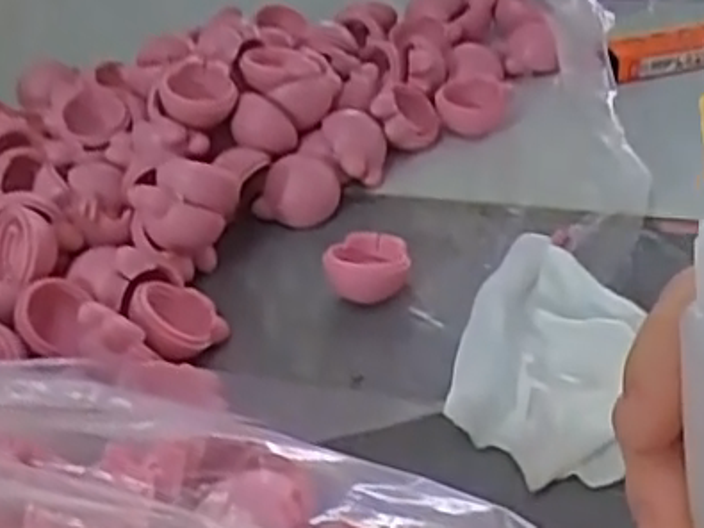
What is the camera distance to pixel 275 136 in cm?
39.0

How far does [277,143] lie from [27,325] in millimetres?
122

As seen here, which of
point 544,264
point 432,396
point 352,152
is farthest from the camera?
point 352,152

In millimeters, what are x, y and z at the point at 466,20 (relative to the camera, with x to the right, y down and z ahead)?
(52, -112, 456)

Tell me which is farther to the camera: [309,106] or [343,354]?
[309,106]

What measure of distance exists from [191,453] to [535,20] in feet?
0.945

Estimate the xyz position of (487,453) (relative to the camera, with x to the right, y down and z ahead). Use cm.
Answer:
(3.9, 5.5, 28.5)

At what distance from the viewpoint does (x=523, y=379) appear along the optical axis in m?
0.289

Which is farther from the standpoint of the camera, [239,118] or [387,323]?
[239,118]

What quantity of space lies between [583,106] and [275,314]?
0.517 feet

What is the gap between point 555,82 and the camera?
0.425 m

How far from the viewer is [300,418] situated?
0.986ft

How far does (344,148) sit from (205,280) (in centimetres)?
7.6

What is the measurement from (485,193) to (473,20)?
0.108 m

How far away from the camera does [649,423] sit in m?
0.197

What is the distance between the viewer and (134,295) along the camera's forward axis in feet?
1.055

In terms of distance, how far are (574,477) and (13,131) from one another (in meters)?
0.266

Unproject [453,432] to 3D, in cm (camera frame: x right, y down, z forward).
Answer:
(2.9, 4.8, 28.6)

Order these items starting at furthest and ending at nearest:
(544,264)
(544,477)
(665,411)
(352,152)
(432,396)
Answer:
1. (352,152)
2. (544,264)
3. (432,396)
4. (544,477)
5. (665,411)

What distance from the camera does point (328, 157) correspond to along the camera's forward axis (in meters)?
0.386

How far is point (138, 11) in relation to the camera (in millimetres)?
571

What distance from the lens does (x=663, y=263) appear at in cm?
34.6

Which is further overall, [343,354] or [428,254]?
[428,254]
